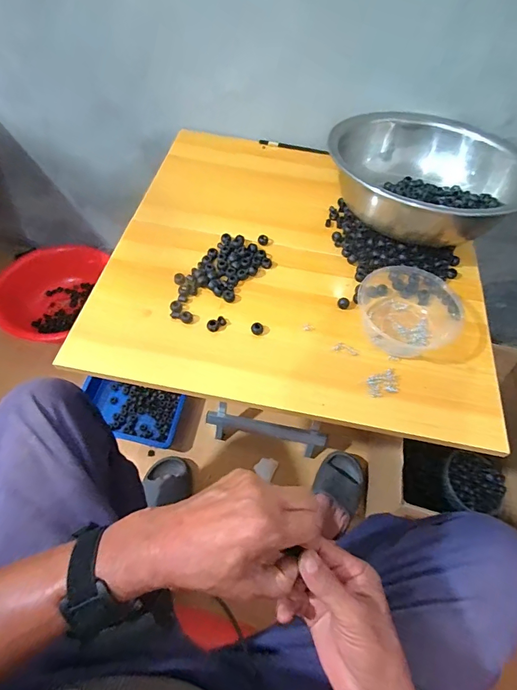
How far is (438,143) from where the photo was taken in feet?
2.15

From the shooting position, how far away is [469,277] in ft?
2.08

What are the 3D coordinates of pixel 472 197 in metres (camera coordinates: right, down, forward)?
(0.357, -0.246, 0.664)

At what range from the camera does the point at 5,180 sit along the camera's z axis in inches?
39.48

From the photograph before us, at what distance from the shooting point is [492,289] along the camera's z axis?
89.9 centimetres

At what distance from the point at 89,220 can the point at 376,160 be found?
0.72m

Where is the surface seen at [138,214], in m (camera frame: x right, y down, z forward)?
(-0.205, -0.222, 0.679)

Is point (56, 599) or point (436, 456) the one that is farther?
point (436, 456)

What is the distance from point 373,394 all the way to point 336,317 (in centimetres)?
12.6

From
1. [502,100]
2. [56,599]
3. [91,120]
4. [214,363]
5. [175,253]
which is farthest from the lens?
[91,120]

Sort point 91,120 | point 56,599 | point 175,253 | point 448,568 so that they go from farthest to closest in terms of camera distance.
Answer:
point 91,120 → point 175,253 → point 448,568 → point 56,599

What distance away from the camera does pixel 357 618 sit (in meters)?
0.30

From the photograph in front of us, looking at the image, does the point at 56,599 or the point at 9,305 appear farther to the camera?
the point at 9,305

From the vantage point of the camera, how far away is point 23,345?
41.55 inches

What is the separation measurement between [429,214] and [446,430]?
1.018 feet

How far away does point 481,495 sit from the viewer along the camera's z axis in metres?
0.84

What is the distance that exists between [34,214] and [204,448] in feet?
2.60

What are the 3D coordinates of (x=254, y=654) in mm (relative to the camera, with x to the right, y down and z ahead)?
(-5, 355, 456)

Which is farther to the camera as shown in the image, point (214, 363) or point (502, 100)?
point (502, 100)

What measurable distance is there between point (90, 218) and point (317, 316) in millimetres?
720

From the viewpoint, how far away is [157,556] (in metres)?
0.28

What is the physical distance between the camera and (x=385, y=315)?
580mm

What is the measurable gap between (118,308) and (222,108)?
51.1 cm
